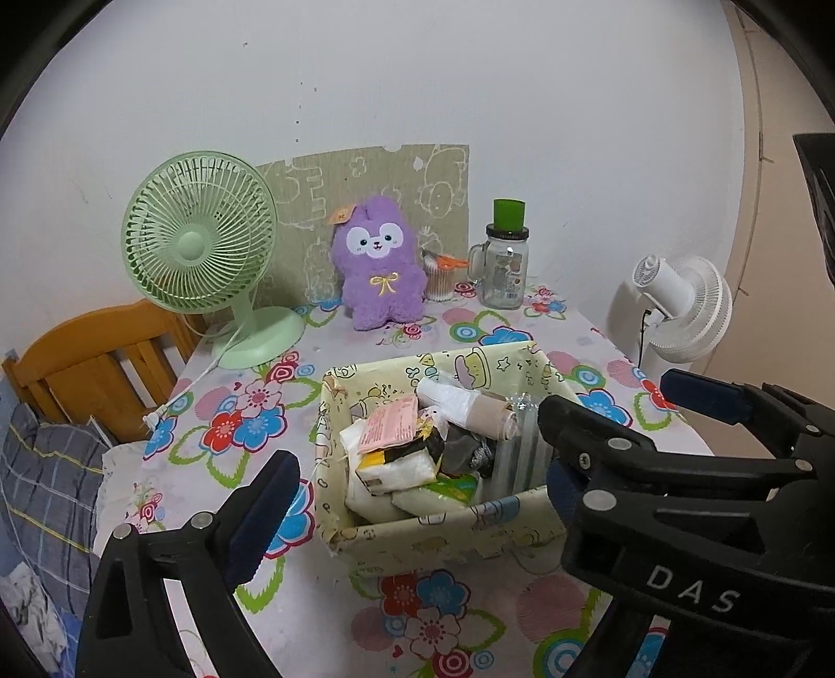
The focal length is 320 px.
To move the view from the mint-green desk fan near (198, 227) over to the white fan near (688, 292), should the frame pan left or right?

right

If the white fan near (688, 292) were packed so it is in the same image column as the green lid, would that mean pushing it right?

no

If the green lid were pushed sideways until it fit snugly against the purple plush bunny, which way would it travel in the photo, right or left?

left

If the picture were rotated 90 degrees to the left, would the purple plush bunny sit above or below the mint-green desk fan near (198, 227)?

above

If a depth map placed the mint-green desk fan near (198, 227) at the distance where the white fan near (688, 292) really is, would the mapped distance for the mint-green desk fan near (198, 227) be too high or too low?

too high

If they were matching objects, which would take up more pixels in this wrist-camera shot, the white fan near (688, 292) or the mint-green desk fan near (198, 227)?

the mint-green desk fan

